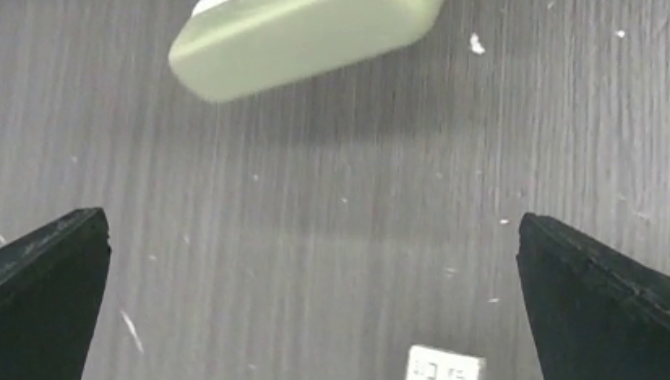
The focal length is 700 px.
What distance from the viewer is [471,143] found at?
322 millimetres

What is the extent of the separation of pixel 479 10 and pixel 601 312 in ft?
0.798

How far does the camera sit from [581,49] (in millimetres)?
305

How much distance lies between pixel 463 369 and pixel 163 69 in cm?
23.7

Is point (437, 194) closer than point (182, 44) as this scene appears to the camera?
No

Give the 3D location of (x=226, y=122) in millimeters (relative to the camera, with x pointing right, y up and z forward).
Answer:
(-60, 37, 381)

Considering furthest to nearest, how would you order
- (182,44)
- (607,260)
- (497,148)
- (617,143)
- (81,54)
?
(81,54) → (497,148) → (617,143) → (182,44) → (607,260)

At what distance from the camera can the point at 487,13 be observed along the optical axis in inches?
12.78

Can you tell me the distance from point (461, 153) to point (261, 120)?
0.362ft

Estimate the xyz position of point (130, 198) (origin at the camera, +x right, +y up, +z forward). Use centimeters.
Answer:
(-11.8, -0.5, 40.5)

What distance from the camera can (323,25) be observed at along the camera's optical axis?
7.88 inches

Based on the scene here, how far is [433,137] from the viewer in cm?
33.0

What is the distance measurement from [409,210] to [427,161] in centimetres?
2.4

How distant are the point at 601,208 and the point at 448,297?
0.077m

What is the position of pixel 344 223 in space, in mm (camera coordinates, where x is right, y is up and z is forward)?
(5, -16, 345)

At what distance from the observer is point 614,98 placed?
11.70 inches

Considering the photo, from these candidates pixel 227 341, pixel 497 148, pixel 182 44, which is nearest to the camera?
pixel 182 44

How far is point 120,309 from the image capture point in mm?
400

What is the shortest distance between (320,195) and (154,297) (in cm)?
11.4

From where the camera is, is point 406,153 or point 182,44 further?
point 406,153

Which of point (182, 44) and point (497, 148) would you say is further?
point (497, 148)

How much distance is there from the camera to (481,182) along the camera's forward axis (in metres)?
0.318

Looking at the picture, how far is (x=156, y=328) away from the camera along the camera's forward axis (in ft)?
1.270
